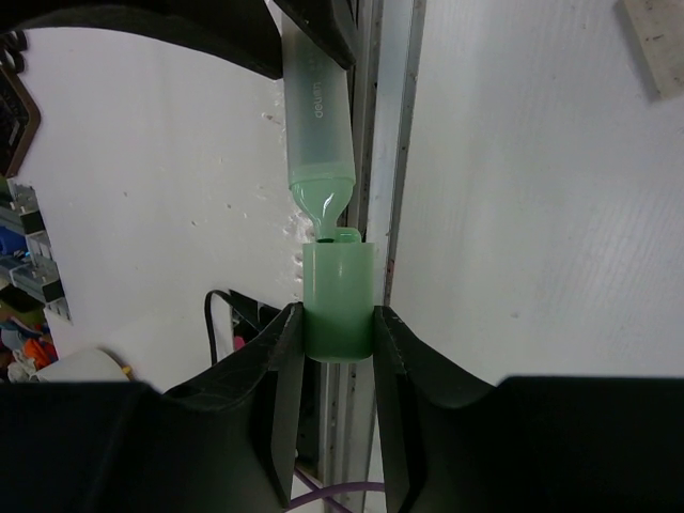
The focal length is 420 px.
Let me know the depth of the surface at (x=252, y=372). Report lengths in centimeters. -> The camera is 8.5 centimeters from the surface at (x=252, y=372).
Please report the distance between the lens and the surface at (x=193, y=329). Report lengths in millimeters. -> Close to 509 millimeters.
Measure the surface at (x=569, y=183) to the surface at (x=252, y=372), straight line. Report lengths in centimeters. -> Looks like 22.9 centimeters.
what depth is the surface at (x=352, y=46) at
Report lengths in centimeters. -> Somewhere near 14.6 centimeters.
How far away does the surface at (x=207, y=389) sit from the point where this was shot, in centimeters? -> That's 7.4 centimeters.
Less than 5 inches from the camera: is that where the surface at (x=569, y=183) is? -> No.
